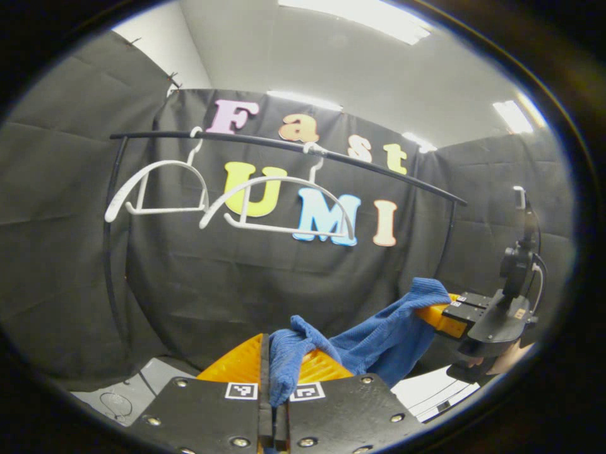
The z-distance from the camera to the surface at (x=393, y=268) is 112.8 centimetres.
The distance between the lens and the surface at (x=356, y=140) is 117.1 centimetres.
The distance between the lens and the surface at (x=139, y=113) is 73.5 centimetres.
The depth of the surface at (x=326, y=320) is 103.8 centimetres.
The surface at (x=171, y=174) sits 93.0 centimetres from the camera.
